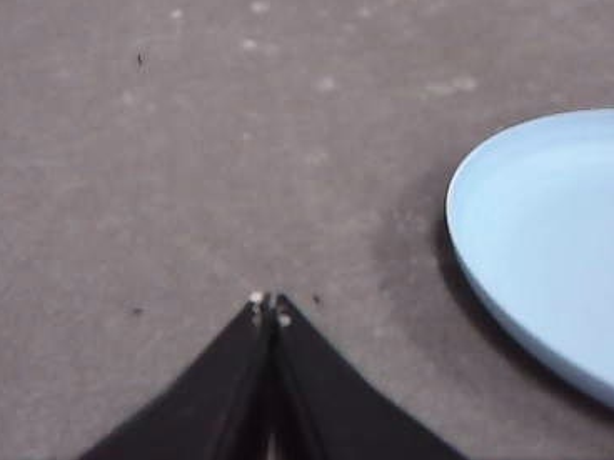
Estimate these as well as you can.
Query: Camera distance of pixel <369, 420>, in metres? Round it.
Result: About 0.09 m.
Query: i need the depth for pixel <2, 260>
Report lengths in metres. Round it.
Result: About 0.33 m.
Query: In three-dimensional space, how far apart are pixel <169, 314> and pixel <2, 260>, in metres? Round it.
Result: About 0.08 m.
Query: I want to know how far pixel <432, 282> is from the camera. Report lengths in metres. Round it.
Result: About 0.32 m.
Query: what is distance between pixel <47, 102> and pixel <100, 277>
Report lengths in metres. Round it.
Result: About 0.17 m.
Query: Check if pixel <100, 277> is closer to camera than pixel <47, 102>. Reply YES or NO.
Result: YES.
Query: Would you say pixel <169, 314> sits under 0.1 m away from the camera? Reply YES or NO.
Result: NO.
